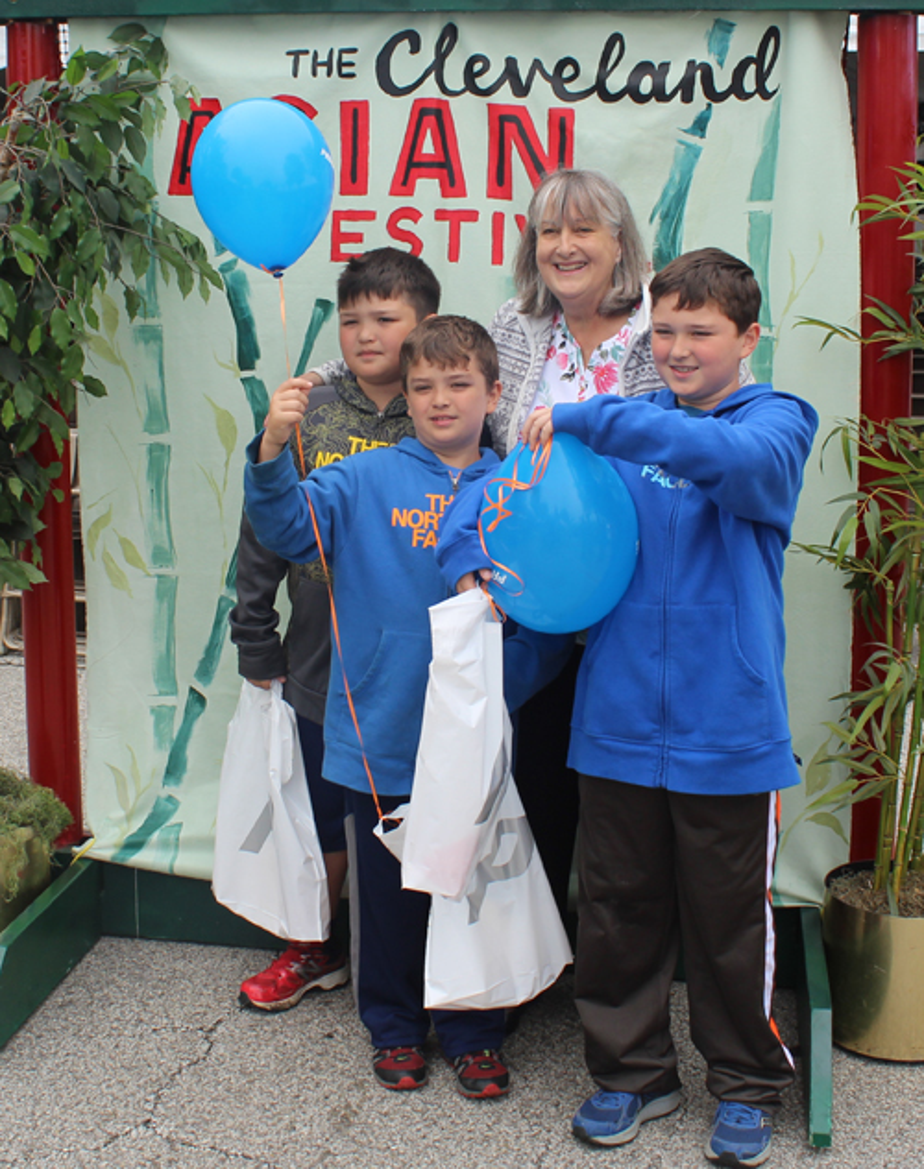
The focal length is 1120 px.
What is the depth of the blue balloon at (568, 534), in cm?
200.0
